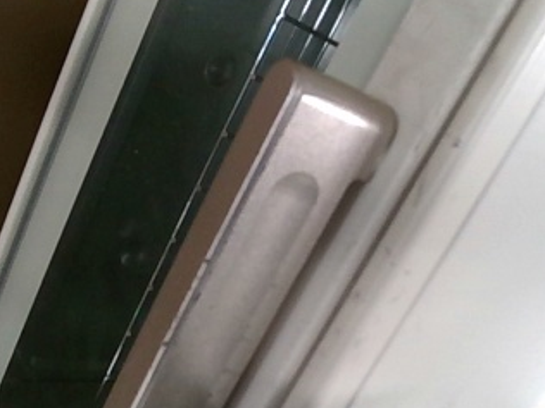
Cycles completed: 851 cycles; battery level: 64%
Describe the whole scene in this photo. A close, tilted view shows a long silvery bar with a rounded groove, running diagonally beside pale frame-like surfaces. To its left is a dark, glossy panel with thin bright wires or lines along it, and a brown area fills the upper left corner. The right side is mostly plain white.
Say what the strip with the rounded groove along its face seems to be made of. Metal or metallic-coated plastic
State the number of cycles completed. The number of cycles completed is 851.
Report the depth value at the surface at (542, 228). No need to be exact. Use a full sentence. The surface at (542, 228) is at a depth of 16 centimeters.
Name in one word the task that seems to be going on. Opening
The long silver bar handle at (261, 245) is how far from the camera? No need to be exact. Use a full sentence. As far as I can tell, the long silver bar handle at (261, 245) is 13 centimeters from the camera.
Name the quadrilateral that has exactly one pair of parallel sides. A trapezoid (trapezium)
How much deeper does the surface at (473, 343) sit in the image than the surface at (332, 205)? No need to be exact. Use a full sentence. The range offset of the surface at (473, 343) beyond the surface at (332, 205) is 3 centimeters.
